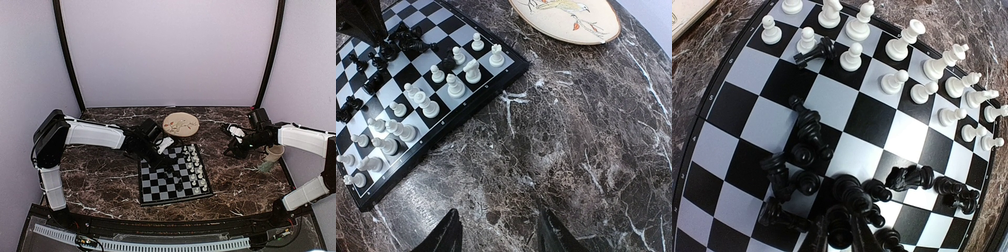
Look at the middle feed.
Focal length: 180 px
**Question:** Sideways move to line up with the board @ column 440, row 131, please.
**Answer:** Left 6.3 centimeters.

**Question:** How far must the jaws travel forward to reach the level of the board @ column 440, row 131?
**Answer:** Around 10.3 centimeters.

